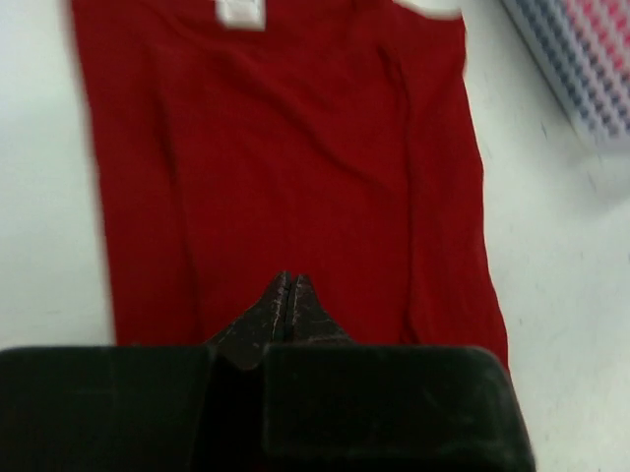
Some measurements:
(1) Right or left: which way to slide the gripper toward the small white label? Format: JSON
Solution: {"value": "left"}
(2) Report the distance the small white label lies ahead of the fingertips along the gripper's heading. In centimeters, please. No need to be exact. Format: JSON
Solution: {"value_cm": 18}
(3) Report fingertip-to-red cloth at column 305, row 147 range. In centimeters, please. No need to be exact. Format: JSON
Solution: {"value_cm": 12}
